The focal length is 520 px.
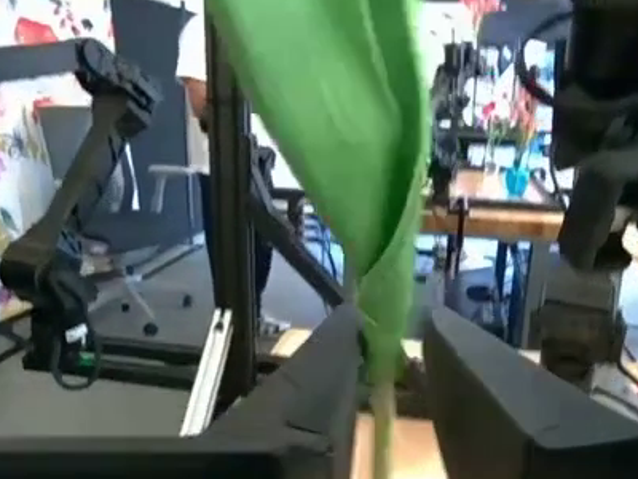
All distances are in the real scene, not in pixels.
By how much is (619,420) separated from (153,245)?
9.398 feet

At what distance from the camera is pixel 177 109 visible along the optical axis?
340.0 centimetres

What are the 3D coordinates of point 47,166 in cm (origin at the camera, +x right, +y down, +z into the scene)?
(-133.5, -35.7, 263.8)

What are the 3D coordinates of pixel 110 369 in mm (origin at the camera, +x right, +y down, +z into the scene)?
(-252, 158, 646)

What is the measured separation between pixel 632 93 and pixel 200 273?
313.3 cm

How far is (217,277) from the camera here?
0.563 meters

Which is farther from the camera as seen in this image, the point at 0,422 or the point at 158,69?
the point at 158,69

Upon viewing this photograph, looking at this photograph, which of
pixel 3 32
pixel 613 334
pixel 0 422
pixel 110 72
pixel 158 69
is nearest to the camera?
pixel 613 334

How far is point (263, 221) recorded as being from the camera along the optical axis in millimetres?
538

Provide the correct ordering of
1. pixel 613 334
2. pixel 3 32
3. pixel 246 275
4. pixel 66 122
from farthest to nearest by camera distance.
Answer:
pixel 66 122
pixel 3 32
pixel 246 275
pixel 613 334

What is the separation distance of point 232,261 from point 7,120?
7.698ft

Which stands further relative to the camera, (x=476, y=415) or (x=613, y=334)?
(x=613, y=334)

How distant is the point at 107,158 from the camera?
70.2cm

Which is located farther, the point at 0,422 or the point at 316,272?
the point at 0,422

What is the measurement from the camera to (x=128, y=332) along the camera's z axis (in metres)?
2.535

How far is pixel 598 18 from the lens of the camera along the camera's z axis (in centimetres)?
27.3

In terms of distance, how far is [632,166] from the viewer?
0.713 feet

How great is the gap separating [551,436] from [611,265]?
0.225 metres

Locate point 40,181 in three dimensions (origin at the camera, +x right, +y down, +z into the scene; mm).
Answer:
(-1347, -283, 2602)

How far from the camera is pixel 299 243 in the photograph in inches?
21.42

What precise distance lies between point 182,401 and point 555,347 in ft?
1.348

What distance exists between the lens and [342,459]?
64 mm

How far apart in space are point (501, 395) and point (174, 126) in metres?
3.516
